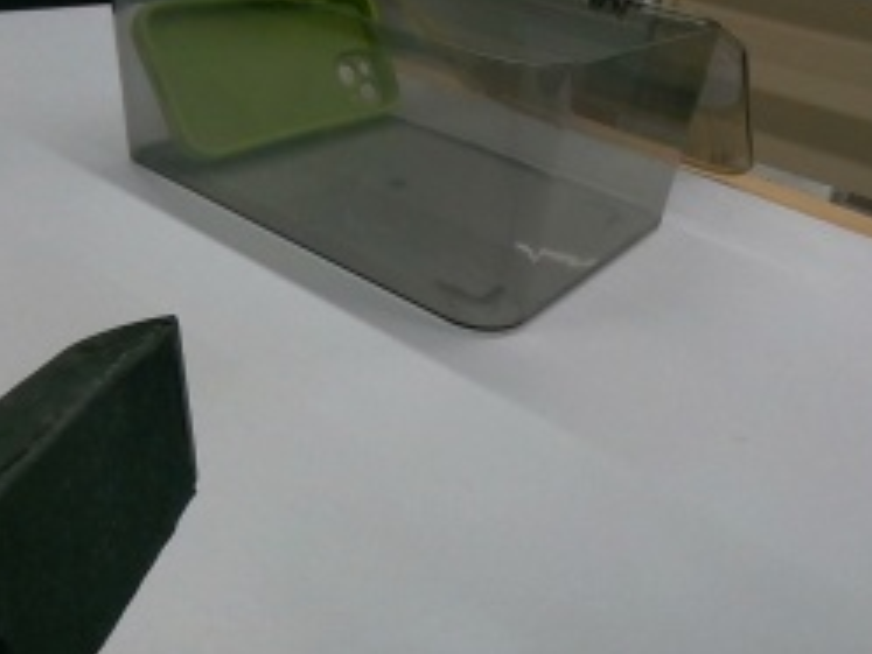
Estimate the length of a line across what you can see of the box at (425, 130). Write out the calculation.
Physical size ≈ 25.3 cm
Edge pixels: (122, 60), (668, 187)
Apparent size = √((668 - 122)² + (187 - 60)²) = 561 px
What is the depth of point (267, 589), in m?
0.17
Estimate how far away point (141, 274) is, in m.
0.28
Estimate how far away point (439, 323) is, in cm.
28.1
